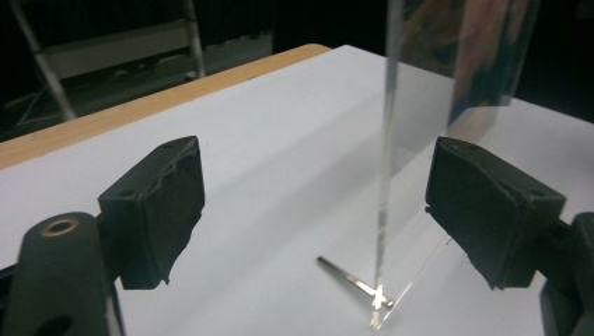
Prompt: I'd like the distance from the camera to point (202,230). A rough figure will do. Write numbers in words.
Response: twenty-eight centimetres

Prompt: Kindly provide the distance between point (137,31) and point (123,111). A rough figure will do. Write numbers in words.
Response: one hundred forty-seven centimetres

Prompt: What is the distance between the camera and point (416,247)? A rough figure will do. Write numbers in words.
Response: twenty-eight centimetres

Prompt: Looking at this photo, what's the depth of point (188,286)? A rough figure will do. Write numbers in words.
Response: twenty-four centimetres

